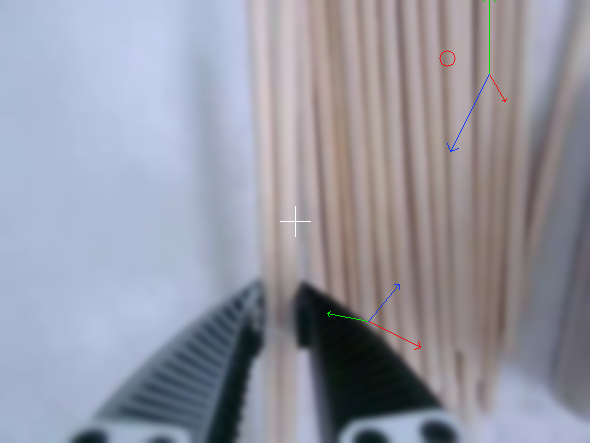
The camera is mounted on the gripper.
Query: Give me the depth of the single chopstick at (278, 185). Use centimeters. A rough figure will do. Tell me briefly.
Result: The depth of the single chopstick at (278, 185) is 12 cm.
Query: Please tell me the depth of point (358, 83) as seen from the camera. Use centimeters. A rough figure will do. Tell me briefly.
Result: The picture puts point (358, 83) at a depth of 13 cm.
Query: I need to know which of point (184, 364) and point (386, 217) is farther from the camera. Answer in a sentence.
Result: Out of point (184, 364) and point (386, 217), the one further from the camera is point (386, 217).
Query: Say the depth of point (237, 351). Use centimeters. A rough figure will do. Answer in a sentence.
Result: The estimated depth of point (237, 351) from the camera is 10 cm.
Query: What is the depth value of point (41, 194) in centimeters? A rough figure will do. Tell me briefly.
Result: The camera is separated from point (41, 194) by 15 cm.
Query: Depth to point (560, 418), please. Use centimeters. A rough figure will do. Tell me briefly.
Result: The camera sees point (560, 418) at a depth of 16 cm.
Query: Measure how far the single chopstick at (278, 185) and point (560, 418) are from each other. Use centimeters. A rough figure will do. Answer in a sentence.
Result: The distance from the single chopstick at (278, 185) to point (560, 418) is 14 cm.
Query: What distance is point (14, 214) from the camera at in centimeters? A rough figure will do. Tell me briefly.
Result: Point (14, 214) is at a depth of 15 cm.
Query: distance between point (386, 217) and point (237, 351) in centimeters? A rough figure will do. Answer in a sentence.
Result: A straight line from point (386, 217) to point (237, 351) would be 7 cm long.
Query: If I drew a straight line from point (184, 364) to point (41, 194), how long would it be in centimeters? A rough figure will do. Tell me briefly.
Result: The 3D distance between point (184, 364) and point (41, 194) comes to 10 cm.
